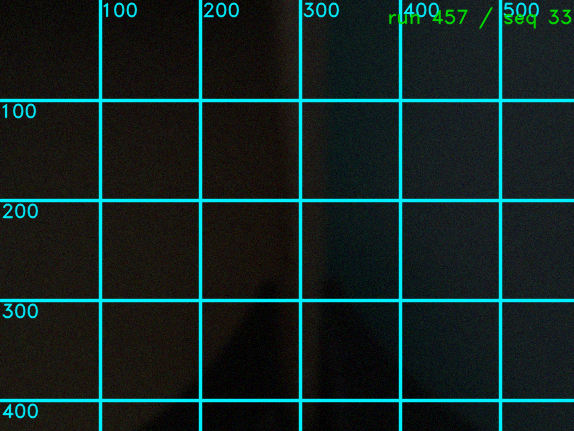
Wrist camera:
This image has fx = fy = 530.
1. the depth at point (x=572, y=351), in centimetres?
28.6 cm
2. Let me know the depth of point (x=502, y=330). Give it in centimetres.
29.8 cm
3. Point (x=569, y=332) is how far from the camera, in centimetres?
28.9 cm
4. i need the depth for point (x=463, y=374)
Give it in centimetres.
29.8 cm
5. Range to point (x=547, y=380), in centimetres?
28.6 cm
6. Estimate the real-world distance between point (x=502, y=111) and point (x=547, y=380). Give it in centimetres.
15.8 cm
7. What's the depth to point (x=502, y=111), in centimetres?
33.2 cm
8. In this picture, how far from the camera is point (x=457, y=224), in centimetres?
32.1 cm
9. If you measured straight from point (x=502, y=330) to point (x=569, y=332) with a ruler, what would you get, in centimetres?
3.3 cm
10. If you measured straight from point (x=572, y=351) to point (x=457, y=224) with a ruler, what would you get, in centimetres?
8.7 cm
